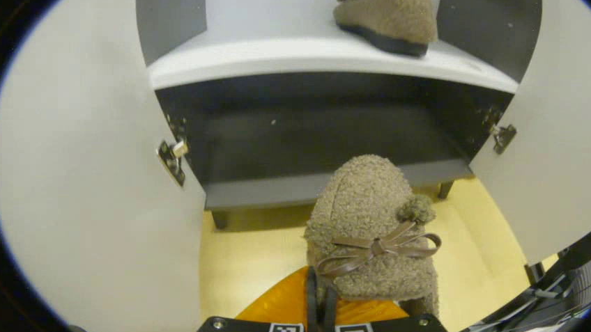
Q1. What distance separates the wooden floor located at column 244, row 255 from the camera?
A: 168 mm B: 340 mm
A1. B

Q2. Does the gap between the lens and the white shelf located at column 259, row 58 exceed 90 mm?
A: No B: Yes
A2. B

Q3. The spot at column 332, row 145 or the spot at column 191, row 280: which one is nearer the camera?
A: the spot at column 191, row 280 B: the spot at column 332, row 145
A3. A

